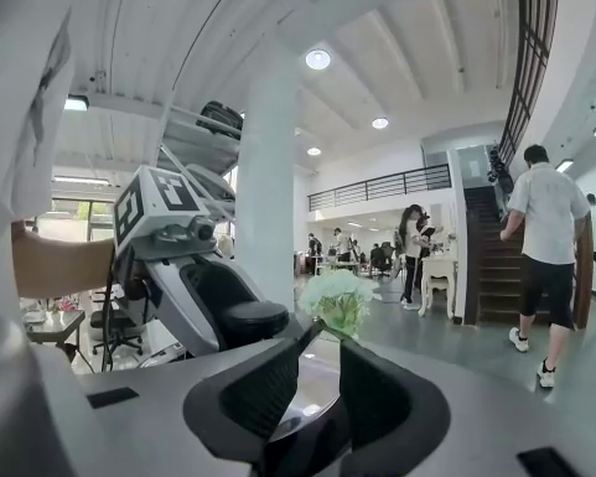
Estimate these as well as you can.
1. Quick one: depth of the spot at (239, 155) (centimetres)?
106.4 centimetres
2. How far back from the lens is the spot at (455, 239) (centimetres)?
183.9 centimetres
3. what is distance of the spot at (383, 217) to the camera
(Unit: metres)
6.009 metres
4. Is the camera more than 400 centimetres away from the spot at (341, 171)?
Yes
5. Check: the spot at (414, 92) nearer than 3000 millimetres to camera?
No
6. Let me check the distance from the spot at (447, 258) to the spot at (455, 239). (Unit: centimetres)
25.1 centimetres
